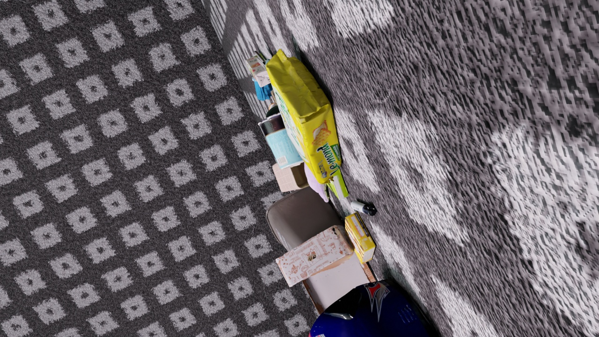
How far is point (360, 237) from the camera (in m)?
0.963
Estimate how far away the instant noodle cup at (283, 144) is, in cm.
98.8
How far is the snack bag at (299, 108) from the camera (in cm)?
80.7
